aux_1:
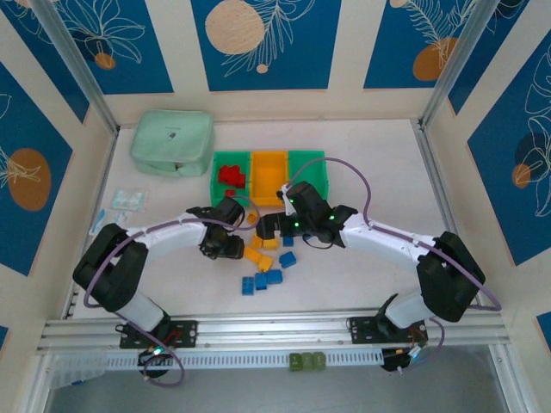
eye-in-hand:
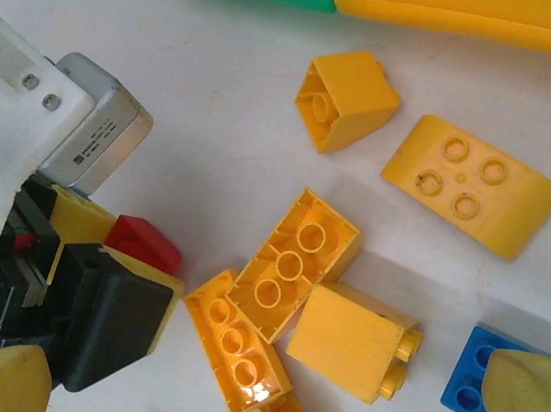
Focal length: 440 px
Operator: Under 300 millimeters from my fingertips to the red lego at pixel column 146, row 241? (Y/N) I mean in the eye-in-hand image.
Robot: Y.
